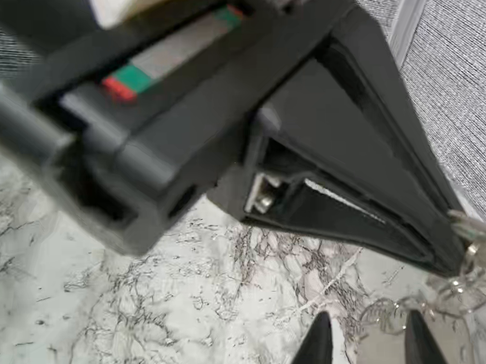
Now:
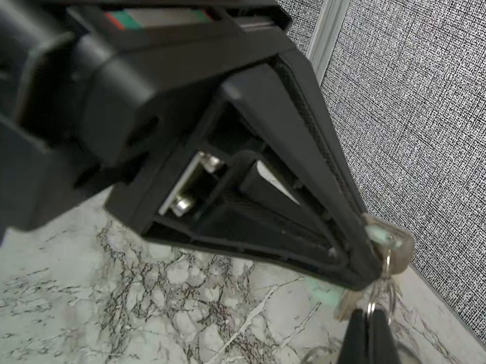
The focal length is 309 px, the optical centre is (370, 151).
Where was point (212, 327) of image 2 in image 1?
[314, 271]
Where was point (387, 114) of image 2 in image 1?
[481, 75]
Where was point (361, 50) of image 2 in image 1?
[456, 2]
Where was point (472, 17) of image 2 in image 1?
out of view
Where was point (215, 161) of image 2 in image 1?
moved
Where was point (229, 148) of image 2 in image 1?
moved
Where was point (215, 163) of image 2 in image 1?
moved
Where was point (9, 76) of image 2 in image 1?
moved
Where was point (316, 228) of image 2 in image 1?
moved
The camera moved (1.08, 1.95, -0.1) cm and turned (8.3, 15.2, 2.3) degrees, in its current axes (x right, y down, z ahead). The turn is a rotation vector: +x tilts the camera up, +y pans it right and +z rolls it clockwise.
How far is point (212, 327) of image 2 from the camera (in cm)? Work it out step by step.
Same point in image 1: (314, 271)
Lens distortion: small, but non-square pixels can throw off triangulation
Estimated depth ≈ 32.3 cm
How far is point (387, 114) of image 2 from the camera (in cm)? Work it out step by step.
Same point in image 1: (481, 75)
Lens distortion: small
Without the rotation = (481, 75) rotated by (-8.3, -15.2, -2.3) degrees = (391, 122)
Disparity in y = 122 - 114 = 8 px, too small to triangulate
Estimated depth ≈ 63.9 cm
